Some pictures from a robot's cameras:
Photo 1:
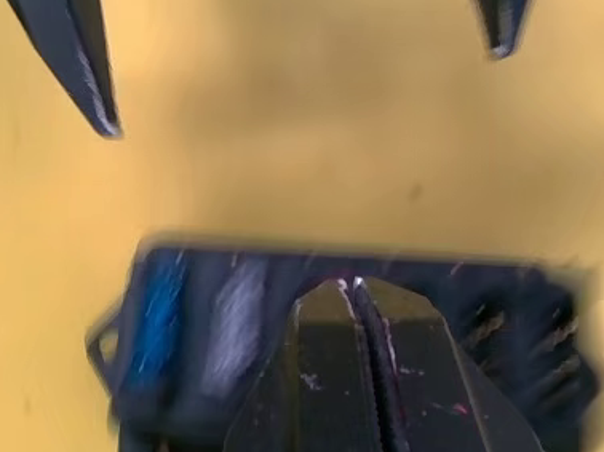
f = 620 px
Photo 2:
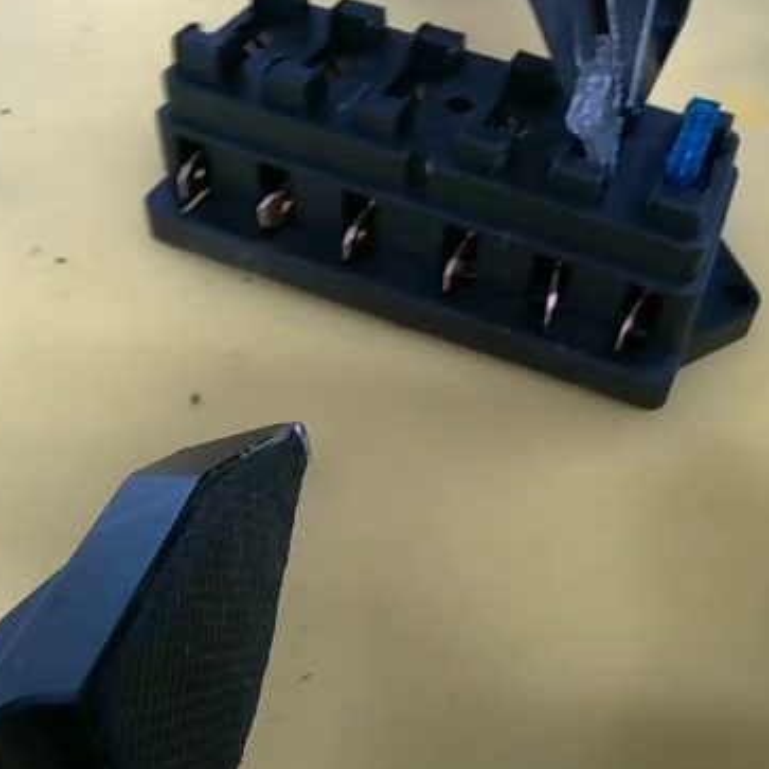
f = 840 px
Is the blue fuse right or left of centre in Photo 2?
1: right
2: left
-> 1
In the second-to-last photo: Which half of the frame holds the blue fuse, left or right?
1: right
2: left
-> 2
